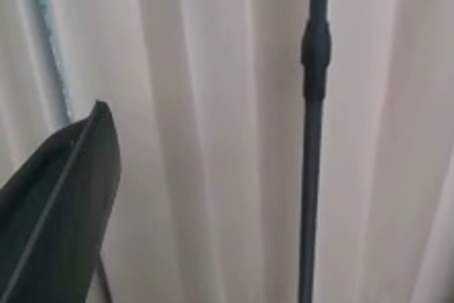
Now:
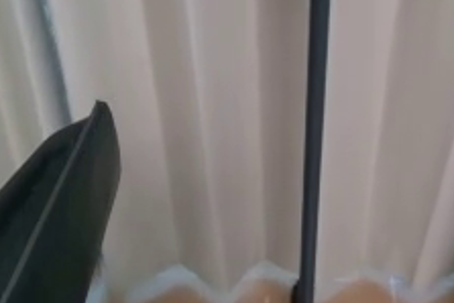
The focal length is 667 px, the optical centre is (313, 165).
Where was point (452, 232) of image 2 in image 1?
[438, 290]
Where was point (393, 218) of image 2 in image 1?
[383, 277]
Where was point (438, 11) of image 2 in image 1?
[421, 104]
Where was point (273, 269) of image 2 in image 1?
out of view
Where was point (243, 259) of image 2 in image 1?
out of view
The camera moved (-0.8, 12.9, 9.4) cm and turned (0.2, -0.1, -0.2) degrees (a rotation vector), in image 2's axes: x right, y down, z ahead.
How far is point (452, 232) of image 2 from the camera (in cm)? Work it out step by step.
In image 1: (438, 290)
Lens distortion: small
Without the rotation = (438, 290) rotated by (-0.2, 0.1, 0.2) degrees = (439, 293)
Parallax in y = 293 − 232 = 61 px
Pixels from centre = 293 − 165 = 128 px
Depth = (focal length × move down − pixels from centre × move ahead) / parallax = (667 × 12.9 − 128 × 9.4) / 61 = (8604.3 − 1203.2) / 61 = 7401.1 / 61 = 121.3 cm
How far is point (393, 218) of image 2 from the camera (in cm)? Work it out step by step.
In image 1: (383, 277)
Lens distortion: small
Without the rotation = (383, 277) rotated by (-0.2, 0.1, 0.2) degrees = (384, 280)
Parallax in y = 280 − 218 = 62 px
Pixels from centre = 280 − 165 = 115 px
Depth = (focal length × move down − pixels from centre × move ahead) / parallax = (667 × 12.9 − 115 × 9.4) / 62 = (8604.3 − 1081) / 62 = 7523.3 / 62 = 121.3 cm
